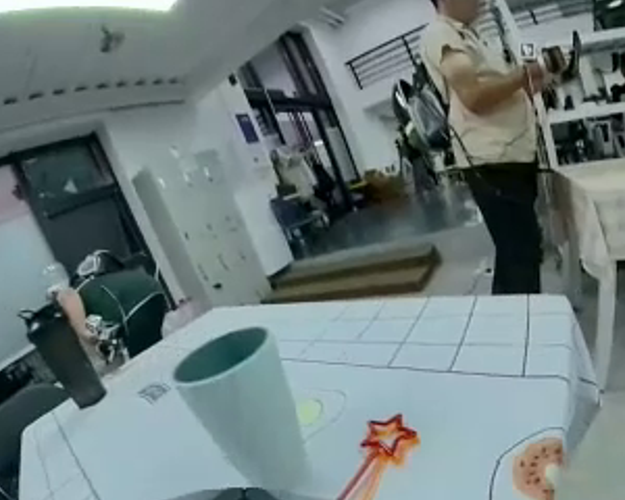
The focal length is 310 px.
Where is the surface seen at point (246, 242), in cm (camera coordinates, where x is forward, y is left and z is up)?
(344.0, 71.4, 9.2)

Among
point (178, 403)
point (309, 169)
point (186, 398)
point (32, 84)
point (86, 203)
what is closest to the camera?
point (186, 398)

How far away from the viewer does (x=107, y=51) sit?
1806mm

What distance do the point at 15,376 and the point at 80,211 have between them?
1.727 m

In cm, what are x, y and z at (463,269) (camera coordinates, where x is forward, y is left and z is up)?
(257.3, -124.7, -12.5)

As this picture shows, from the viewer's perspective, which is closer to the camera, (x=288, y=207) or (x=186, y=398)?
(x=186, y=398)

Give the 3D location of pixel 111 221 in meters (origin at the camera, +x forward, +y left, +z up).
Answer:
(2.909, 2.067, 0.385)

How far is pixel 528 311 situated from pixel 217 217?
10.255 ft

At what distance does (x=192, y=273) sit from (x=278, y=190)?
7.272ft

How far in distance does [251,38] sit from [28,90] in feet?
7.185

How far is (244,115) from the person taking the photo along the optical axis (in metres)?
4.487

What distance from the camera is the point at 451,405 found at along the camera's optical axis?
0.251m

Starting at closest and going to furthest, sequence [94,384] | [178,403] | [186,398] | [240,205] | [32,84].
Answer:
[186,398], [178,403], [94,384], [32,84], [240,205]

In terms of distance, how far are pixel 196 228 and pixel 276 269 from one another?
1.129 m

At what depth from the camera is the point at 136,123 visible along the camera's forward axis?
10.111ft

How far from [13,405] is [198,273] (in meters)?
2.196

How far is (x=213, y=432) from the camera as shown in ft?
0.594

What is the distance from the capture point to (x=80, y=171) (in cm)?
274.5

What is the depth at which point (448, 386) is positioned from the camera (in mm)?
276

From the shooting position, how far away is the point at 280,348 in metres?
0.469

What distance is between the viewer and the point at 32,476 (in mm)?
264

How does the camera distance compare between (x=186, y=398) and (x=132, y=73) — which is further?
(x=132, y=73)
